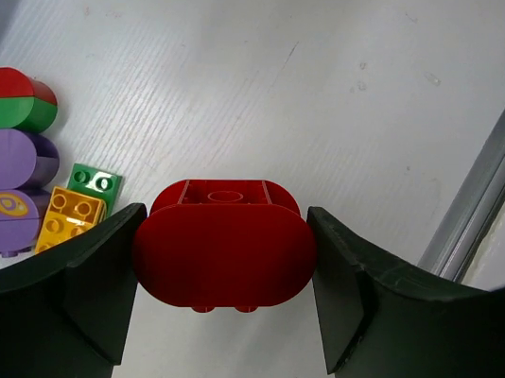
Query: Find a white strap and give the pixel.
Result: I don't see the white strap anywhere in the frame.
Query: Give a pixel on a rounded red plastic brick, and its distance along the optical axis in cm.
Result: [223, 237], 12.2cm
